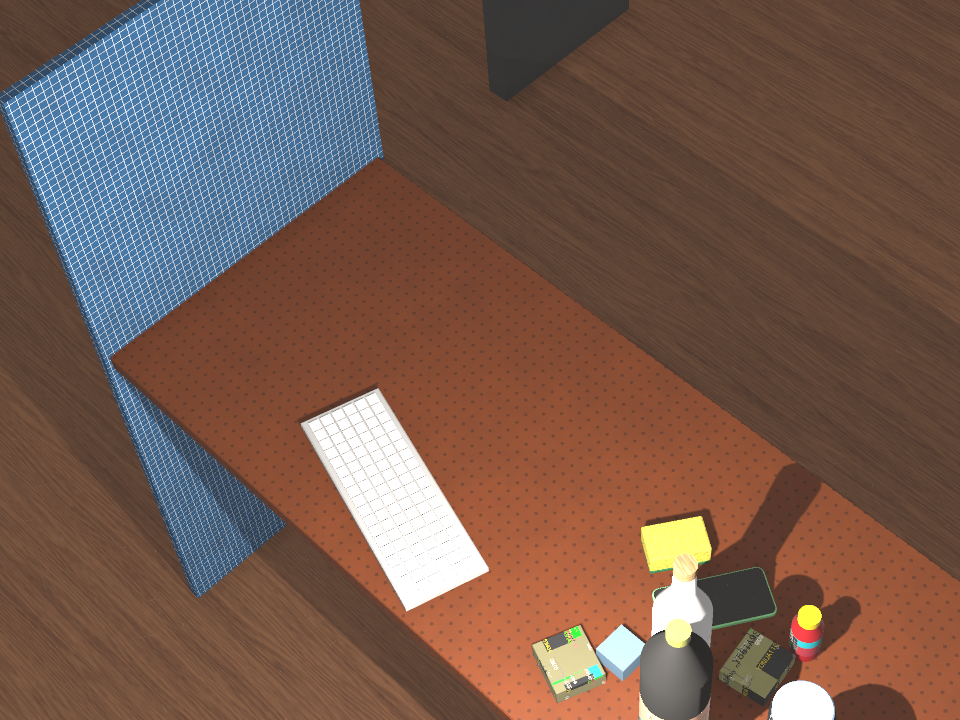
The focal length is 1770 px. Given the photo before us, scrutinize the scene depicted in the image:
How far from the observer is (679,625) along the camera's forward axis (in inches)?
81.47

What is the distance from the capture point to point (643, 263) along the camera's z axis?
12.405 feet

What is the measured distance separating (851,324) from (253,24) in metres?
1.599

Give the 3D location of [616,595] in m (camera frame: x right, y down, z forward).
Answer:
(0.189, 0.327, 2.449)

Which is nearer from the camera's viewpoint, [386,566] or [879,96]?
[386,566]

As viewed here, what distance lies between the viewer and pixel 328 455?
2.598 m

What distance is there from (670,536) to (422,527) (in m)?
0.352

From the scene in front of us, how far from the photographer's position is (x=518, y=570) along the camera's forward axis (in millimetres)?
2483

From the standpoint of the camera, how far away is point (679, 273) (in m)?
3.759

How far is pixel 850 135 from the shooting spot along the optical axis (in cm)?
396.3

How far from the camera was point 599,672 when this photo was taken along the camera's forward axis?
2.349 meters

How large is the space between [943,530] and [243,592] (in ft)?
4.377

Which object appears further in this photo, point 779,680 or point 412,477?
point 412,477

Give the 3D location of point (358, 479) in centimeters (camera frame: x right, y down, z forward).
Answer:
(-17.7, 17.4, 257.0)

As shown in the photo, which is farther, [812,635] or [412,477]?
[412,477]

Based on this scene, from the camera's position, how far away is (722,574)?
2.450 metres

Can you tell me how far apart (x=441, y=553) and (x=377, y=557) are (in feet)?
0.299

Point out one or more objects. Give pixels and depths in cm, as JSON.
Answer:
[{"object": "bottle", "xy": [806, 634], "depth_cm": 231.7}]
